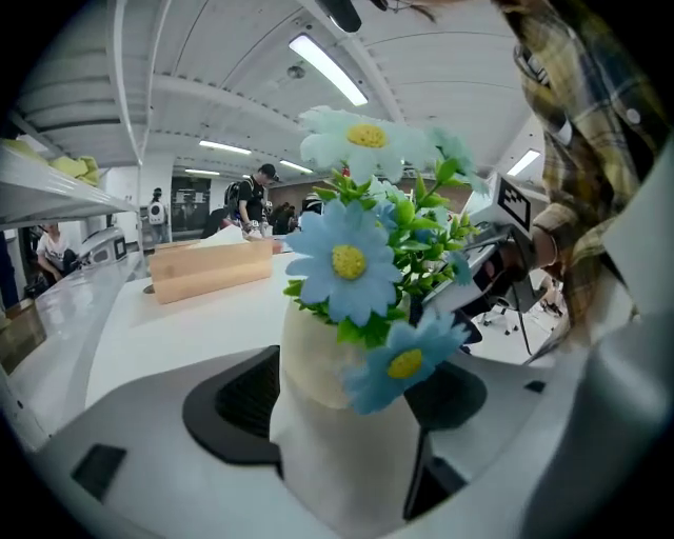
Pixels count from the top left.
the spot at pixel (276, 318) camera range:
20.7 cm.
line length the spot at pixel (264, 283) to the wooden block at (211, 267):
10.7 cm.
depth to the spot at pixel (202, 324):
16.3 cm.
